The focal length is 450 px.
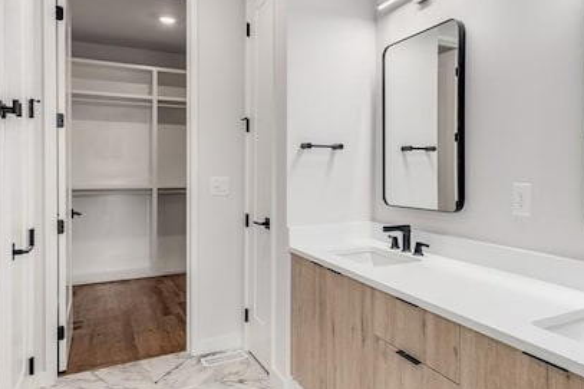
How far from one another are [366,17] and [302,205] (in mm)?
1203

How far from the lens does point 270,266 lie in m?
2.74

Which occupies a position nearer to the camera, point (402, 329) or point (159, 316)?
point (402, 329)

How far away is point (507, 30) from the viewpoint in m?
1.77

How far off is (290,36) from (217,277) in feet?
5.54

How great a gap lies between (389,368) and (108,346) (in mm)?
2377

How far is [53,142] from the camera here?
2.80 meters

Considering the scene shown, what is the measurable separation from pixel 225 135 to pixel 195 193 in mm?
446

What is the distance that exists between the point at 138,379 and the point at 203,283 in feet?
2.21

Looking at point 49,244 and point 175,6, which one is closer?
point 49,244

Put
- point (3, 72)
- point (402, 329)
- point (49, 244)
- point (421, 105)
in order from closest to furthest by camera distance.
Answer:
point (402, 329) → point (3, 72) → point (421, 105) → point (49, 244)

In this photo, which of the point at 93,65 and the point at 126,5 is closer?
the point at 126,5

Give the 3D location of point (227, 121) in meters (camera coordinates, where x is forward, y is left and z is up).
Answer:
(3.17, 0.44, 0.51)

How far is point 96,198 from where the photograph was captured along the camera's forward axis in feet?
16.7

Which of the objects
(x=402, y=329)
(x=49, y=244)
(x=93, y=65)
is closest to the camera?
(x=402, y=329)

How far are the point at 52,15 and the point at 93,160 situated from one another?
95.2 inches

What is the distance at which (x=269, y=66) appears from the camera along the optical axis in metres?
2.75

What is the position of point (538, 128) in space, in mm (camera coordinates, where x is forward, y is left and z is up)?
(1642, -958, 256)

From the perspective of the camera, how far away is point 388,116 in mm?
2571

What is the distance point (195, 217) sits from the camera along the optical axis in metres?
3.12

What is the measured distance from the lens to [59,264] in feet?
9.44

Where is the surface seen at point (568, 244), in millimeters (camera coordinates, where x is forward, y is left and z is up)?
(1537, -1007, -183)

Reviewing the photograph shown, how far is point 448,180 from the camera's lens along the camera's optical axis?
82.6 inches
